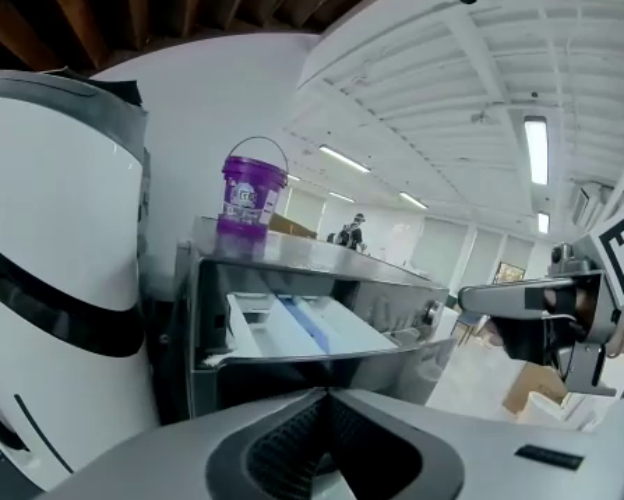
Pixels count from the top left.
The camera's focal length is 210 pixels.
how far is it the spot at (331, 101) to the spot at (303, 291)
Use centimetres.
280.8 cm
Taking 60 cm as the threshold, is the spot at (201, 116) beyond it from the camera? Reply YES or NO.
YES
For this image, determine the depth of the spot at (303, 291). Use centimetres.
24.9 cm
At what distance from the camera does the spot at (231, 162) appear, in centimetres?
48.5 cm
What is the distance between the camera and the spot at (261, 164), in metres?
0.482 m
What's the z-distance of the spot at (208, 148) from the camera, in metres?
1.342 m
